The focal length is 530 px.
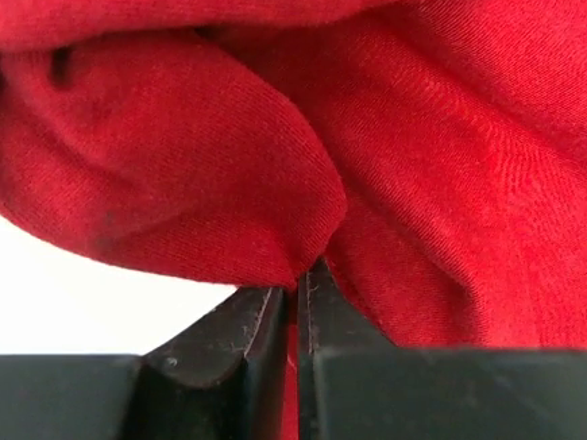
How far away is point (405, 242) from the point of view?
13.4 centimetres

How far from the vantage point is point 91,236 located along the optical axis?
10.7cm

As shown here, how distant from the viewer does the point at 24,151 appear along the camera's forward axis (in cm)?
10.4

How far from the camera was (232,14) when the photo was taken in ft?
0.321

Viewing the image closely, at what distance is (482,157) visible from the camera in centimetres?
13.1

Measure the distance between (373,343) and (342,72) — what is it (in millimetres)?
69

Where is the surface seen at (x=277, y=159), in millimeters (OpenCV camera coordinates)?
(-3, -13, 112)

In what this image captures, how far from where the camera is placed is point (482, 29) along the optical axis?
114 millimetres

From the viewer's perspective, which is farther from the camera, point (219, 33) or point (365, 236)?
point (365, 236)

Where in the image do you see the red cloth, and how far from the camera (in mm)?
[335, 115], 126 mm

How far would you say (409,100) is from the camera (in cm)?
12.7

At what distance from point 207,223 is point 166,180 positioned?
0.014 m

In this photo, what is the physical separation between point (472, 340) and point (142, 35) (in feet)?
0.348

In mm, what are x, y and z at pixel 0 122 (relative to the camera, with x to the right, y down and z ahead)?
(-57, -19, 103)

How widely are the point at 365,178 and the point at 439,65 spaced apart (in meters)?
0.032

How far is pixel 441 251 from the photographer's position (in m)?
0.128

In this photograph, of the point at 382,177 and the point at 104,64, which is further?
the point at 382,177
